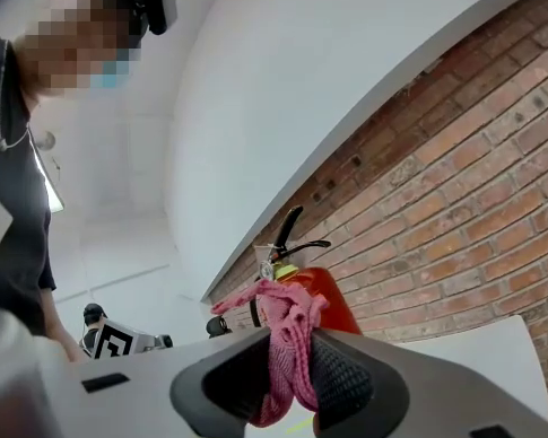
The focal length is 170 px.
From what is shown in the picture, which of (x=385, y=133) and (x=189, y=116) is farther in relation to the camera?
(x=189, y=116)

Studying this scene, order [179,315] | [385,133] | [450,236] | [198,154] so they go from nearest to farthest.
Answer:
[450,236] < [385,133] < [198,154] < [179,315]

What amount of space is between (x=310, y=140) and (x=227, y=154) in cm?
50.0

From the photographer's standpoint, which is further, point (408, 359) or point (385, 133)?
point (385, 133)

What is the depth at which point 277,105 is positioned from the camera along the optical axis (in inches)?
21.03

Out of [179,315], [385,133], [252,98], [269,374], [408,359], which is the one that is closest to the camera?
[408,359]

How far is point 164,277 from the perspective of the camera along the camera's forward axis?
6.763ft

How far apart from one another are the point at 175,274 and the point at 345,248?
92.68 inches

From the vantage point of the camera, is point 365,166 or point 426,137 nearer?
point 426,137

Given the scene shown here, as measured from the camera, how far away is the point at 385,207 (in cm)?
44.8

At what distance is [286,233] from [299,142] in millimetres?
350

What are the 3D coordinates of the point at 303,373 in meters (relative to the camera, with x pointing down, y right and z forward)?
(0.095, 0.016, 0.079)

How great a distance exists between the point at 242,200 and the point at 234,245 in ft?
0.91

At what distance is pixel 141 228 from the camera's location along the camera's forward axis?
7.278ft

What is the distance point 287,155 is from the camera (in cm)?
53.6

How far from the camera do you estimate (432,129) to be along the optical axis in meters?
0.32

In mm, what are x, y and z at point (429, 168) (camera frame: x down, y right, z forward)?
(-148, 401, 342)

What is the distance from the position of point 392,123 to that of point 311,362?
578mm

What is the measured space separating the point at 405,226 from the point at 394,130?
0.915 feet

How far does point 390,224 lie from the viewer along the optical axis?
0.44 m

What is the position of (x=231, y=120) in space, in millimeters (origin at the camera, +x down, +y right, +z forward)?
(-469, -206, 765)

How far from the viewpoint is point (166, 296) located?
1962 mm

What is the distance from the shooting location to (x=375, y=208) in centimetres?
47.4
